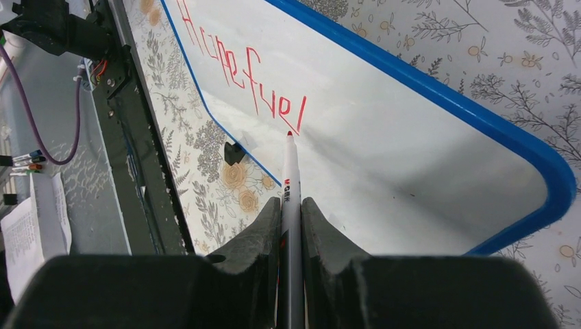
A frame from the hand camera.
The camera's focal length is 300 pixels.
the white marker near (290, 199) or the letters near (246, 75) farther away ... the letters
greater camera distance (the spot at (151, 170), the spot at (533, 17)) ... the spot at (151, 170)
camera depth of the spot at (166, 236) ... 17.4 inches
depth reading for the spot at (358, 125) ... 5.8 inches
the letters near (246, 75) ↔ the spot at (66, 232) distance ... 23.2 inches
lens-to-spot at (514, 85) distance ... 9.6 inches
